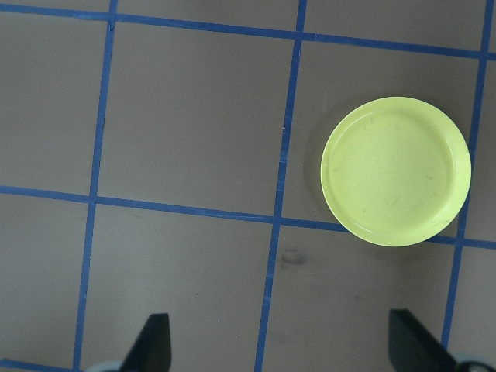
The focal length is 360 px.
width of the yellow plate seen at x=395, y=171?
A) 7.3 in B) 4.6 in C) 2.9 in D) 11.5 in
A

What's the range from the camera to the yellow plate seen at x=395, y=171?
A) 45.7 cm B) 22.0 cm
A

